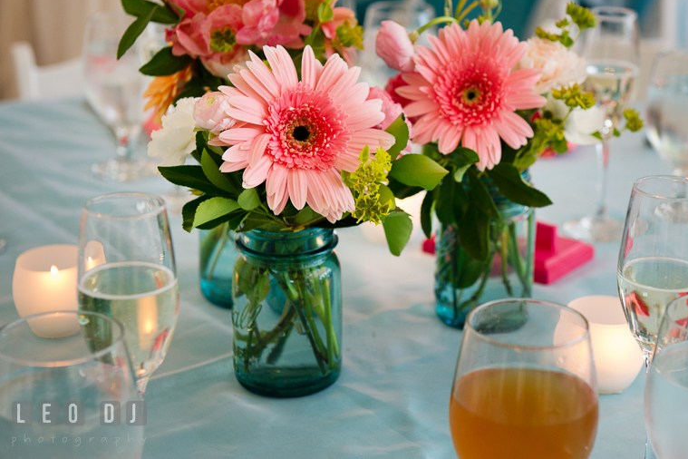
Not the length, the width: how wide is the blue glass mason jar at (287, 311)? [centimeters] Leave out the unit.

8.5

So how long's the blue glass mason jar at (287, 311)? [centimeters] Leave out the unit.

12.8

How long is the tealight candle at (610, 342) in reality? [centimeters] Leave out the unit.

8.0

